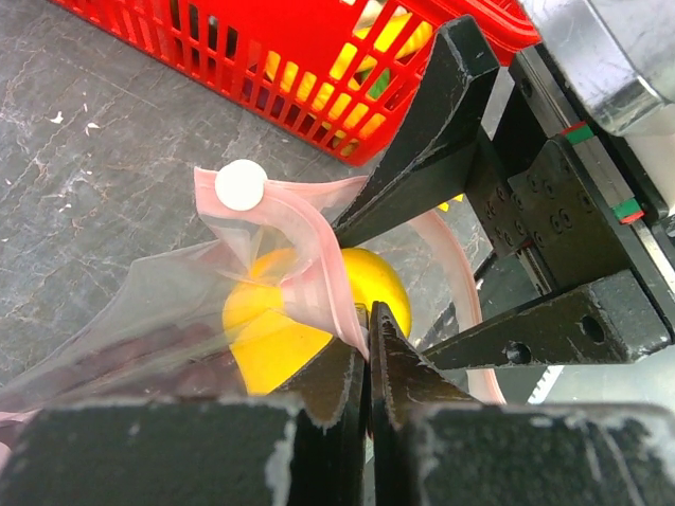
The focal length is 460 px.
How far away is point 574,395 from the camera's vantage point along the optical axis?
452mm

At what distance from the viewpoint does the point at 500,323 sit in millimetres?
143

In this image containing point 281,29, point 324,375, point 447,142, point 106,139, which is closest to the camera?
point 324,375

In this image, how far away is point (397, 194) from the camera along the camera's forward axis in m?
0.177

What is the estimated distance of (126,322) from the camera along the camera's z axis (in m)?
0.360

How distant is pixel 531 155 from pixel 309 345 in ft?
0.340

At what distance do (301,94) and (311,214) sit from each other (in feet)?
0.800

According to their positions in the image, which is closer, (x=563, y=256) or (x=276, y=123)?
(x=563, y=256)

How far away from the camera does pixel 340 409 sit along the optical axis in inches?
2.76

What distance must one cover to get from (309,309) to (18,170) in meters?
0.332

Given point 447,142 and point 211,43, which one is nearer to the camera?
point 447,142

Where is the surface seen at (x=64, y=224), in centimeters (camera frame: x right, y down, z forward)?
(-20.8, -2.1, 36.6)

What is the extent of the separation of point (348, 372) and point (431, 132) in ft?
0.298

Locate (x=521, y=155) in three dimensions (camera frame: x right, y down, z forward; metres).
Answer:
(0.067, -0.036, 0.161)

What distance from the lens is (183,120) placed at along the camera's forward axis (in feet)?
1.364

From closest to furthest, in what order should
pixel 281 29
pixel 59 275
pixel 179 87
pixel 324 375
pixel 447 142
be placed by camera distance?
pixel 324 375, pixel 447 142, pixel 281 29, pixel 59 275, pixel 179 87

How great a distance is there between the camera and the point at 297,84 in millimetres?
348

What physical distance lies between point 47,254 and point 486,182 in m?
0.329

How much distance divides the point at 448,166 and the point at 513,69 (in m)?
0.047

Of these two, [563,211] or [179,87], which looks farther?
[179,87]

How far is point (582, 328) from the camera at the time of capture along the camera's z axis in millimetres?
115

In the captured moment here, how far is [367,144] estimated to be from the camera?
38.9cm

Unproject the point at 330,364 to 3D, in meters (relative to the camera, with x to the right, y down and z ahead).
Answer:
(-0.001, 0.023, 0.094)
